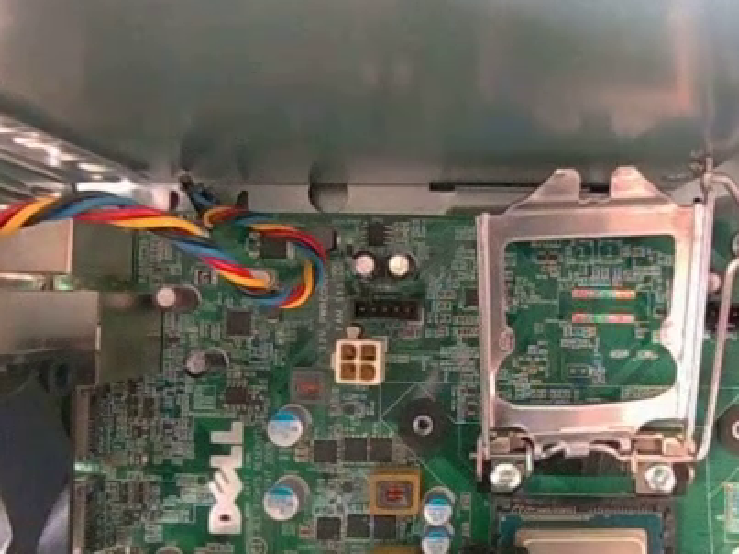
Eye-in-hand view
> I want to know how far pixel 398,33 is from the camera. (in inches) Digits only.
3.4
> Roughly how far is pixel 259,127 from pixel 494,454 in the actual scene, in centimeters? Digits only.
8.9
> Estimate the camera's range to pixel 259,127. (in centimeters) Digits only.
13.2
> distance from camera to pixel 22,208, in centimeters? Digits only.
10.3
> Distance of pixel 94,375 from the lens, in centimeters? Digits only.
15.0
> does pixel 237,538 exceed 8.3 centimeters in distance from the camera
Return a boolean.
True
